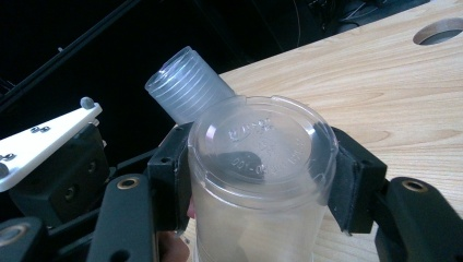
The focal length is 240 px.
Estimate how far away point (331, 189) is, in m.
0.087
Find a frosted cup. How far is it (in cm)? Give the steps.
Pixel: (262, 144)
Edge pixels: (191, 179), (332, 179)
Size in the image = 332 - 191 = 141 px
Actual size ≈ 4.6 cm
Distance = focal length × actual size / size in the image = 240 × 4.6 / 141 = 7.8 cm
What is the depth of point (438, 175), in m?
0.187
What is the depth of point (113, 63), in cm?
109.5
